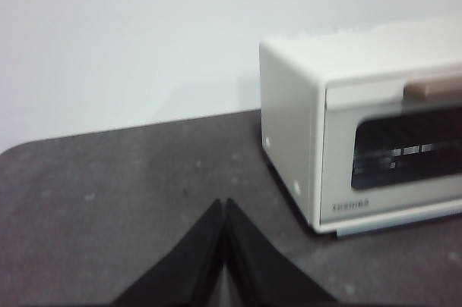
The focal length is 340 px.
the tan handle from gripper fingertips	0.262 meters
